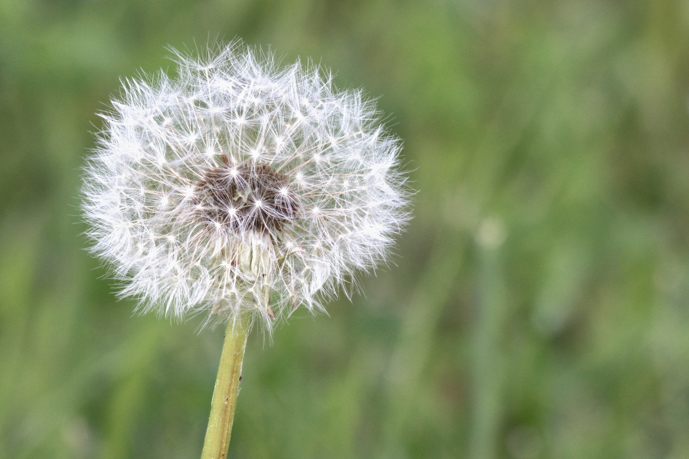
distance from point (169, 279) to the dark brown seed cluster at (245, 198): 1.5 cm
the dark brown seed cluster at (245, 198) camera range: 14.0 cm
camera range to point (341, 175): 15.3 cm
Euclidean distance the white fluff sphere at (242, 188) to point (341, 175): 1.8 cm
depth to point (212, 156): 14.5 cm
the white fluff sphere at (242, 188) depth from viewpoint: 14.1 cm
